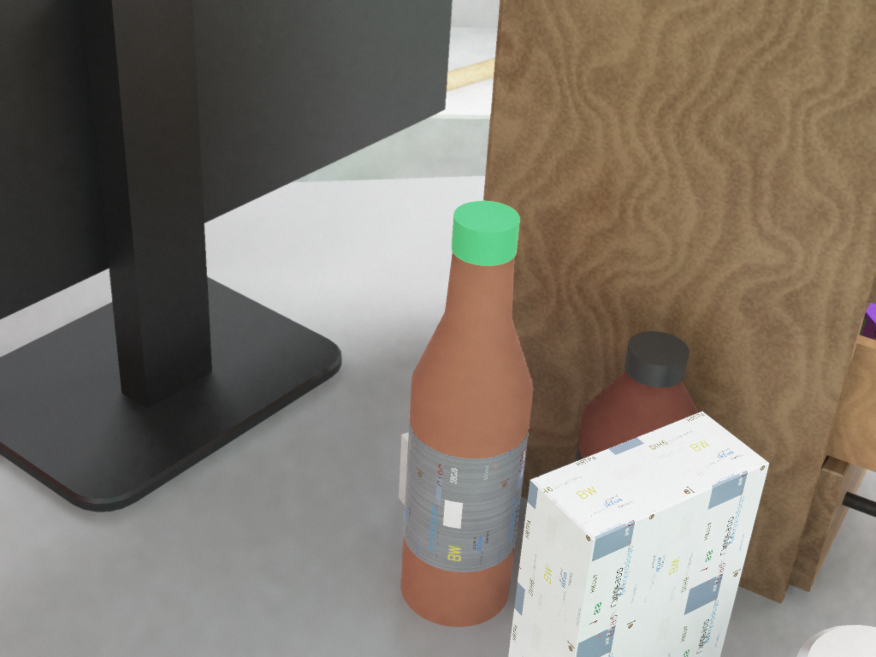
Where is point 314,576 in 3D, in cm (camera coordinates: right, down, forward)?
(-6.8, 13.6, 70.5)

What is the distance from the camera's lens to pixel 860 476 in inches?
29.99

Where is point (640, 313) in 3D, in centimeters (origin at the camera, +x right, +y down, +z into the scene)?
(10.5, -0.8, 66.5)

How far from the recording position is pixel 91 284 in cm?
94.2

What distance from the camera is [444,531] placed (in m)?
0.644

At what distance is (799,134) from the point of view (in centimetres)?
57.7

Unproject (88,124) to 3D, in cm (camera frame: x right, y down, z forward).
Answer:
(-19.5, -11.4, 71.3)

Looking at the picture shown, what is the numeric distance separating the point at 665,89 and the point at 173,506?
1.210 ft

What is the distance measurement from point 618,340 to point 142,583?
11.35 inches

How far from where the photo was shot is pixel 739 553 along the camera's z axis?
54.2cm

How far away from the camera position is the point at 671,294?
650 millimetres

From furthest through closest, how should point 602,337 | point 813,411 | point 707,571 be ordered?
point 602,337 → point 813,411 → point 707,571

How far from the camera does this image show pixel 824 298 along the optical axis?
60.8cm

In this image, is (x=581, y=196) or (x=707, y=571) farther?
(x=581, y=196)

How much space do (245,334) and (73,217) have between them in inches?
7.14

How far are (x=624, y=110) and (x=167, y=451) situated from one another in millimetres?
347

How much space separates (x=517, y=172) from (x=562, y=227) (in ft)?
0.120

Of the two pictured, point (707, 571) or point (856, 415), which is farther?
point (856, 415)

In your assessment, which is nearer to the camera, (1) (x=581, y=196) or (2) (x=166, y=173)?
(1) (x=581, y=196)

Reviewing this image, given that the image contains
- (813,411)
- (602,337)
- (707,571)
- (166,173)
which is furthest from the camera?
(166,173)

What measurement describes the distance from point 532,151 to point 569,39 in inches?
2.53

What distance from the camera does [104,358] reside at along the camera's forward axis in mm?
848

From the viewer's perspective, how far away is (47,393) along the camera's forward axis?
2.665 feet
